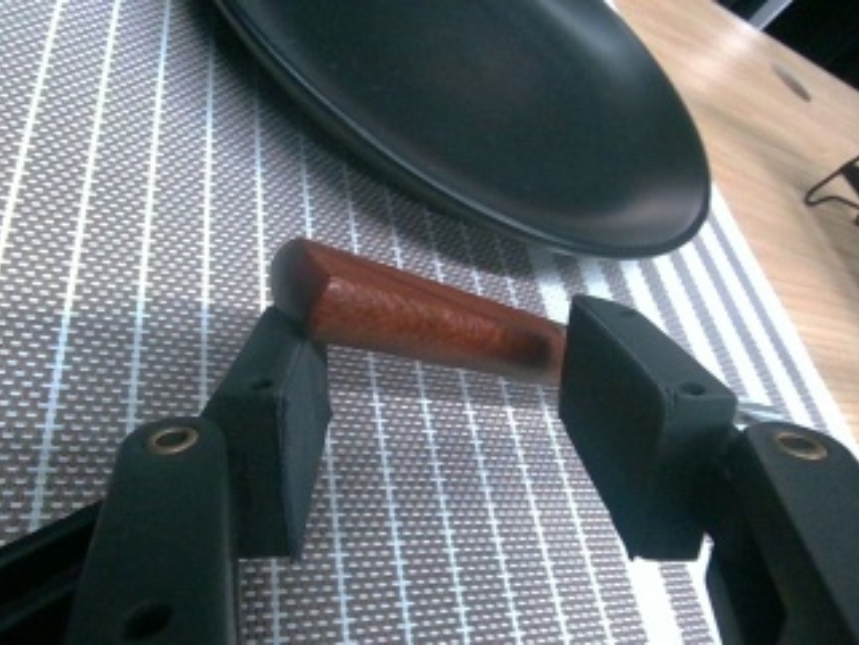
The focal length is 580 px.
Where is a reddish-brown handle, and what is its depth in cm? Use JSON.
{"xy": [363, 305], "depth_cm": 8.8}
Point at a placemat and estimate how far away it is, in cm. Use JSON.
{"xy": [135, 167], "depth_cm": 13.3}
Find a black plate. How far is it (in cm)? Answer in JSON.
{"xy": [506, 103], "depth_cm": 21.6}
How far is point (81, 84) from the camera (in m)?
0.14
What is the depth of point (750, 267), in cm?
26.7
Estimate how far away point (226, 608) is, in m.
0.05
